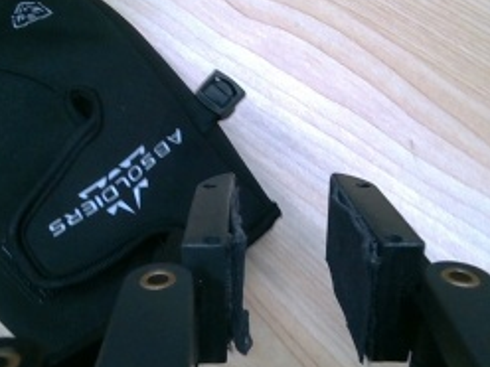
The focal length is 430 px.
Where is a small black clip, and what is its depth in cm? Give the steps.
Pixel: (220, 93)
Endpoints: (204, 81), (233, 105)
Size in the image = sqrt((233 - 204)^2 + (105 - 81)^2) = 38 px
Actual size ≈ 1.6 cm
Distance from the camera = focal length * actual size / size in the image = 430 * 1.6 / 38 = 18.1 cm
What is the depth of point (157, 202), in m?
0.136
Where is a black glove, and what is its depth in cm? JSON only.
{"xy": [50, 141], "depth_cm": 14.2}
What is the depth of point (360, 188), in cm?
9.4
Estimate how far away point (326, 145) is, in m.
0.179
